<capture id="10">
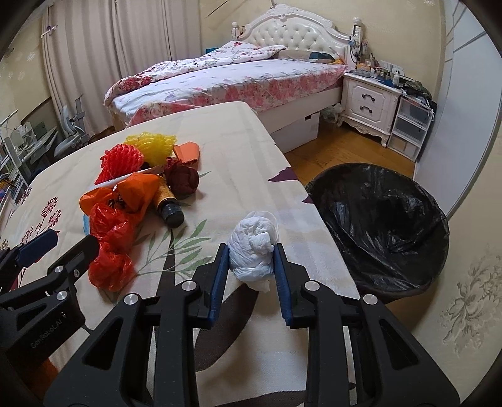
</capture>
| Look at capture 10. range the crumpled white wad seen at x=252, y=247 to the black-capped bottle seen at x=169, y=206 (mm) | 101 |
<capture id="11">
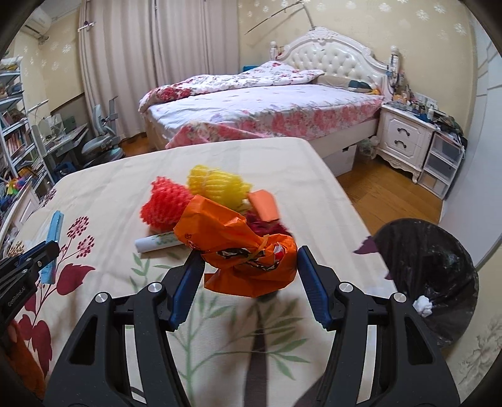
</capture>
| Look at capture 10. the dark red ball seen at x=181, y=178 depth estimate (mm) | 190 |
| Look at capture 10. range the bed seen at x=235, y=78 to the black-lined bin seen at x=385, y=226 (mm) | 845 |
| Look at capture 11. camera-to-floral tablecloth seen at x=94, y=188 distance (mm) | 325 |
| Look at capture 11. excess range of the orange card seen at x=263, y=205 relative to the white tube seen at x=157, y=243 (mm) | 33 |
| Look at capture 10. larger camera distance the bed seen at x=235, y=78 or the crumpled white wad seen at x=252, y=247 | bed |
